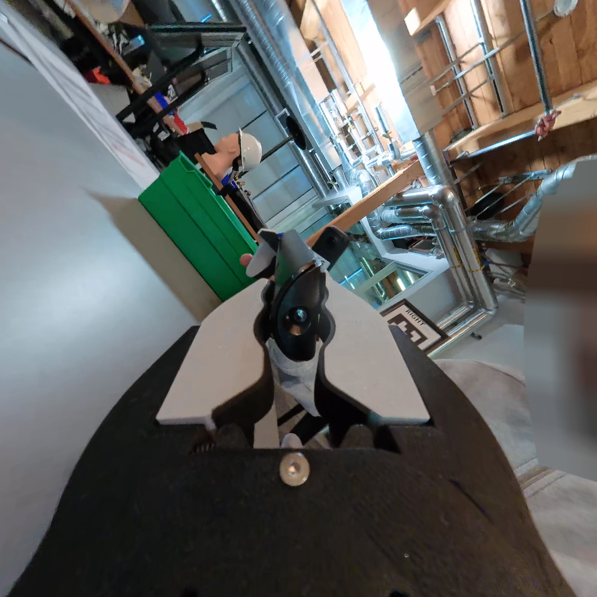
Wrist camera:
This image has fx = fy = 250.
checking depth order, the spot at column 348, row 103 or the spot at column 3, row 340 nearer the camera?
the spot at column 3, row 340
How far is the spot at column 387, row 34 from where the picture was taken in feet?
6.9 ft
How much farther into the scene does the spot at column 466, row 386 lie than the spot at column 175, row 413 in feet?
1.1 ft
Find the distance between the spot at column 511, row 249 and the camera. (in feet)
9.1 ft
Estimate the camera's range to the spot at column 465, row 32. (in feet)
7.6 ft
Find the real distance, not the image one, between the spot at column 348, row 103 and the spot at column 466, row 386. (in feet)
15.9 ft
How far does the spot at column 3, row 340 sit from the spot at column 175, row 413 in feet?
0.4 ft
